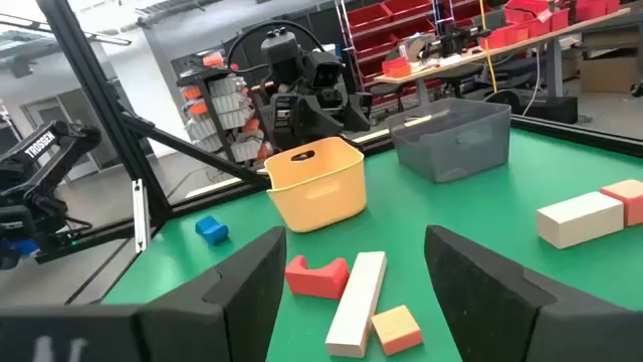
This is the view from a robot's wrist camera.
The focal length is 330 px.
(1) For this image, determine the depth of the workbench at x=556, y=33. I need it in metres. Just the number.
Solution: 1.99
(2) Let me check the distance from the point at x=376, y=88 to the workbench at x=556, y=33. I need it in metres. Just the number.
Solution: 1.26
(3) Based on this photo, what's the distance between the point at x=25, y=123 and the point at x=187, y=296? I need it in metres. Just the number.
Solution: 5.33
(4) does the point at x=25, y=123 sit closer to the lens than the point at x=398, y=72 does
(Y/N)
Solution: N
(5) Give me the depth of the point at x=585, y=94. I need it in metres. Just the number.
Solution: 2.78
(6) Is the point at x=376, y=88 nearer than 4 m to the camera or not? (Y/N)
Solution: Y
